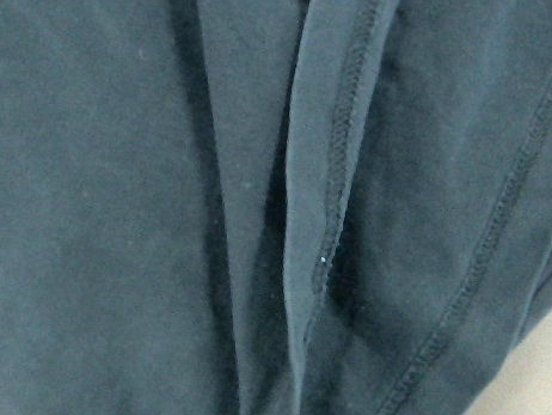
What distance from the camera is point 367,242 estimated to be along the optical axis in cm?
17.9

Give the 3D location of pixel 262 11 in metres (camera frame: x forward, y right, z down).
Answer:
(0.173, -0.004, -0.062)

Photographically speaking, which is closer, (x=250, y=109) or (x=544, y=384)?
(x=250, y=109)

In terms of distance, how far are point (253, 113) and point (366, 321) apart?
0.244 ft

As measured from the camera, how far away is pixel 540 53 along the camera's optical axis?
186 mm

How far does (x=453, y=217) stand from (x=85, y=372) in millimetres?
124

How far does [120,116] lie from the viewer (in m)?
0.170

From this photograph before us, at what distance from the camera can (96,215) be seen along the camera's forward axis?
16.6cm

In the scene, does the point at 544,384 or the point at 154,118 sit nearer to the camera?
the point at 154,118

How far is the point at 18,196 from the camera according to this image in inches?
6.44

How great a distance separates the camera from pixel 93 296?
0.541ft

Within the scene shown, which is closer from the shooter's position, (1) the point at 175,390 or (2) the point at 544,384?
(1) the point at 175,390

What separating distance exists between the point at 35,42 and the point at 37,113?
2.3 centimetres

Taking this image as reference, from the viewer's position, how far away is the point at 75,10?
0.172 metres

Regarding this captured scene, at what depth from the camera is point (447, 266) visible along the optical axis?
0.179 metres

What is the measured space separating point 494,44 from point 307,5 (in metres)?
0.063

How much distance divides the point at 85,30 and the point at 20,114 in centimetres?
3.3

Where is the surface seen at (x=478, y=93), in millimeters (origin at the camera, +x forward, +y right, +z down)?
(185, 66, -37)

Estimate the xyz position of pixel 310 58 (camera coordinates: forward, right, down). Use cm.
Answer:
(17.2, 1.0, -4.6)

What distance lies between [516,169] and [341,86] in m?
0.063

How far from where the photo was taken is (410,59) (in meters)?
0.184
